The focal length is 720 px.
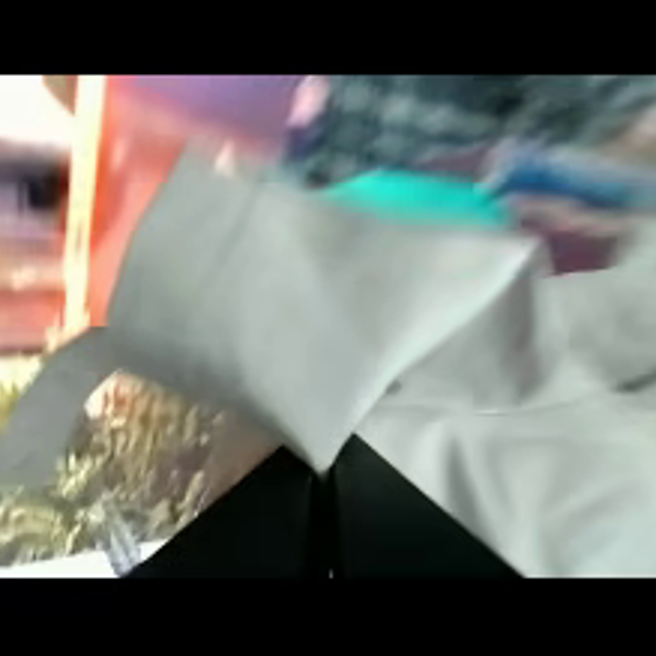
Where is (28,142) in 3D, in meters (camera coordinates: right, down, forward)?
(-0.089, -0.055, 0.212)

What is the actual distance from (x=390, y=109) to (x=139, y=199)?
10.3 centimetres

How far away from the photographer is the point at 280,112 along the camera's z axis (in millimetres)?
251

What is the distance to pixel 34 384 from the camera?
231mm

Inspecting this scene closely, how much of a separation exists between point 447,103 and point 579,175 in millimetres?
85

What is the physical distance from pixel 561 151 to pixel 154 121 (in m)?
0.187

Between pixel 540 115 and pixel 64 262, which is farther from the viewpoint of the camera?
pixel 540 115

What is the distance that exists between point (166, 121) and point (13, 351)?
8.8 centimetres

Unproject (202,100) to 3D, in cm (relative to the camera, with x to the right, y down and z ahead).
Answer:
(-4.1, -7.5, 23.6)

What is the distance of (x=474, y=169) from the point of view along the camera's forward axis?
302mm

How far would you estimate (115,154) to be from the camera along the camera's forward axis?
0.226 m

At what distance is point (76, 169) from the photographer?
0.726ft

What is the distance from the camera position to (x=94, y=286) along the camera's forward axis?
0.763 ft

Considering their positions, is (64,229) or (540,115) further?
(540,115)

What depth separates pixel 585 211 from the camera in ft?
1.122

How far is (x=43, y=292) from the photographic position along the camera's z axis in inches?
8.86

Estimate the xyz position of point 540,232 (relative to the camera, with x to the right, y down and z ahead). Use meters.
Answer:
(0.096, -0.044, 0.330)

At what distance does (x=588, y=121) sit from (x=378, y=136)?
0.115 metres

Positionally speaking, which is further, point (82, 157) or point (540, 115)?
point (540, 115)

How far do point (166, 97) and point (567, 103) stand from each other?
7.17 inches

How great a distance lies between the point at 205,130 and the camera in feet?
0.785
